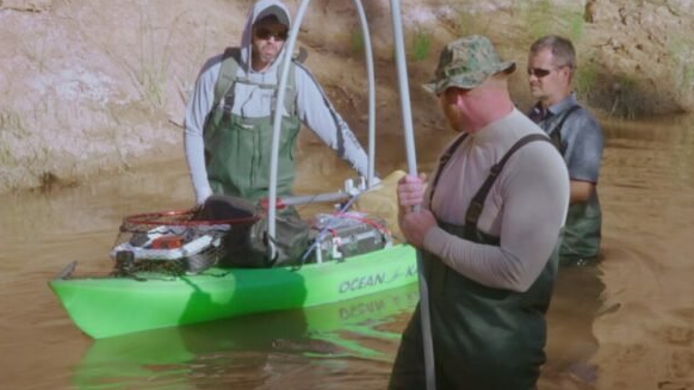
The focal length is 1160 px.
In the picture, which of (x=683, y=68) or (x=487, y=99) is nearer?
(x=487, y=99)

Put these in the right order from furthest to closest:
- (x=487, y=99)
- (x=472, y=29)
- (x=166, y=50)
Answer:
(x=472, y=29) → (x=166, y=50) → (x=487, y=99)

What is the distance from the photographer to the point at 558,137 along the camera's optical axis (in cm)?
596

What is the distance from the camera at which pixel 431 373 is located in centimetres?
421

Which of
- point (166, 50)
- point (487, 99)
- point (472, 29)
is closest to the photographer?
point (487, 99)

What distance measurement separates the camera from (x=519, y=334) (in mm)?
3964

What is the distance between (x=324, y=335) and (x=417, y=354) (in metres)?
1.72

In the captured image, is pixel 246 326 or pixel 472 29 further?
pixel 472 29

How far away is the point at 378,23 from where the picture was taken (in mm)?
13295

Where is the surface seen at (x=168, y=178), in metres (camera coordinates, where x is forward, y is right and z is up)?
(9.73, -1.49, 0.14)

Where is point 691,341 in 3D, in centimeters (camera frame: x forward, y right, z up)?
(567, 170, -72)

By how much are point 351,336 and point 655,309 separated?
5.46 feet

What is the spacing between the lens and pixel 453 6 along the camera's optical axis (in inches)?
538

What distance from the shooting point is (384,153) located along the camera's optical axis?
10.7 m

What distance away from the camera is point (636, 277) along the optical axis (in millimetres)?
6822

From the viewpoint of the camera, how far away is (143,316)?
590 centimetres

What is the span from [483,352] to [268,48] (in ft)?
8.52

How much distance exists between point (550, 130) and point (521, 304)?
2204 millimetres

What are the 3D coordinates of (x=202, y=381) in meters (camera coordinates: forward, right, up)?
(5.30, -0.66, -0.85)

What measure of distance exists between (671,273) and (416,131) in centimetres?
513

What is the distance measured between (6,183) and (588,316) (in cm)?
497

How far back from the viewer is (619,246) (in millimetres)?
7488

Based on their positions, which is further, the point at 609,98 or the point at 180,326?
the point at 609,98
